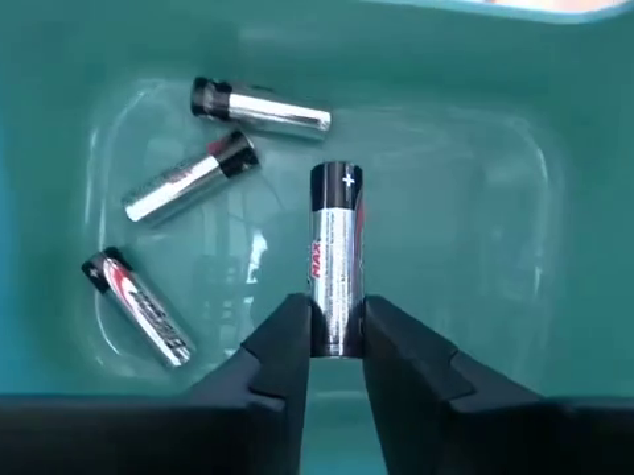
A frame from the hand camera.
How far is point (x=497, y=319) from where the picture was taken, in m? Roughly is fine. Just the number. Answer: 0.16
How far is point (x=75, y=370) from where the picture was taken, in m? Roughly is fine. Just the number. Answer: 0.15
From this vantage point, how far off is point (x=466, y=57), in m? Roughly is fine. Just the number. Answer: 0.13
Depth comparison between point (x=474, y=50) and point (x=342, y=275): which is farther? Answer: point (x=474, y=50)
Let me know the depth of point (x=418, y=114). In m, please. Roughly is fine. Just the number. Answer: 0.16
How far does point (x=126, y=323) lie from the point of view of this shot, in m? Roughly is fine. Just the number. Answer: 0.15
